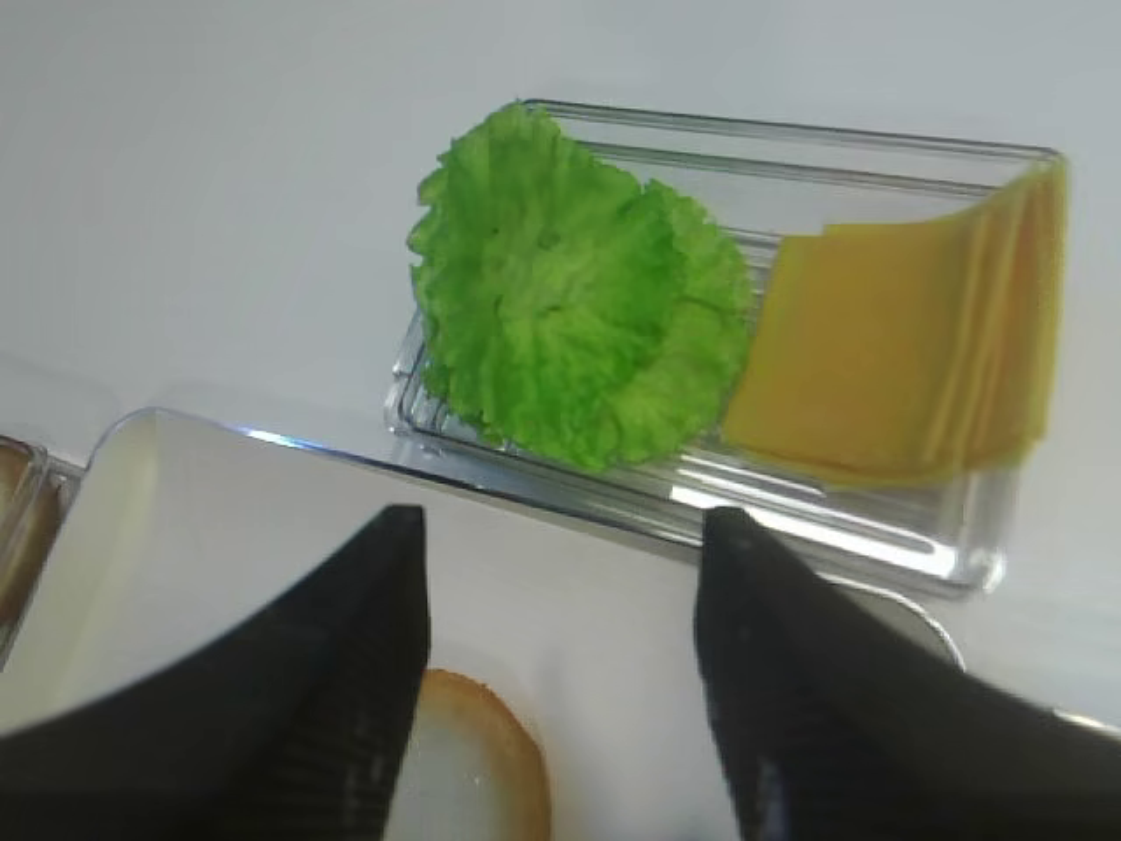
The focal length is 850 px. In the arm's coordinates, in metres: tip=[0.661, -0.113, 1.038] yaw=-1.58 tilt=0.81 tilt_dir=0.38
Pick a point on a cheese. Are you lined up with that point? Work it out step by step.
Cheese: pixel (894, 351)
Where the gripper would land if lowered straight down: (771, 677)
Offset right in the image: about 0.051 m
Offset up in the image: about 0.094 m
Image right, in the arm's axes = (cos(yaw), sin(yaw)) = (cos(-1.58), sin(-1.58)) = (-0.009, -1.000)
Image up, in the arm's axes = (-sin(yaw), cos(yaw)) = (1.000, -0.009)
Move = offset right * image right + offset up * image up = 0.051 * (-0.009, -1.000) + 0.094 * (1.000, -0.009) = (0.094, -0.052) m
Target = tip + move = (0.661, -0.113) + (0.094, -0.052) = (0.755, -0.165) m
Length of the move = sqrt(0.094^2 + (-0.052)^2) = 0.107 m
Lined up (within 0.02 m)? 0.107 >= 0.02, so no
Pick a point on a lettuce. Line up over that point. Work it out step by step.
Lettuce: pixel (578, 316)
Where the gripper would land if lowered straight down: (771, 677)
Offset right in the image: about -0.053 m
Offset up in the image: about 0.126 m
Image right, in the arm's axes = (cos(yaw), sin(yaw)) = (cos(-1.58), sin(-1.58)) = (-0.009, -1.000)
Image up, in the arm's axes = (-sin(yaw), cos(yaw)) = (1.000, -0.009)
Move = offset right * image right + offset up * image up = -0.053 * (-0.009, -1.000) + 0.126 * (1.000, -0.009) = (0.126, 0.052) m
Target = tip + move = (0.661, -0.113) + (0.126, 0.052) = (0.787, -0.061) m
Length of the move = sqrt(0.126^2 + 0.052^2) = 0.136 m
Already lined up (within 0.02 m)? 0.136 >= 0.02, so no
